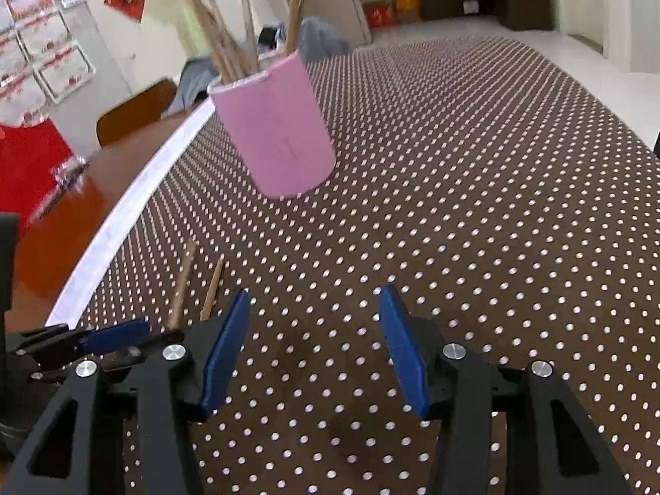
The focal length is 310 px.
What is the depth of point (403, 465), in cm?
9.9
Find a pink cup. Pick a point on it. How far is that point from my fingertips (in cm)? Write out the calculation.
Where the fingertips would meet: pixel (316, 300), depth: about 12.9 cm
Pink cup: pixel (269, 113), depth: about 20.8 cm
Forward = object depth - fingertip depth = 20.8 - 12.9 = 7.9 cm
Right of the fingertips: about -3.2 cm
Down from the fingertips: about -10.7 cm
Straight-line distance = sqrt(forward^2 + right^2 + down^2) = sqrt(7.9^2 + (-3.2)^2 + (-10.7)^2) = 13.7 cm
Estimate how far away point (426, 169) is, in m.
0.235
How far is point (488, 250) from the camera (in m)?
0.165
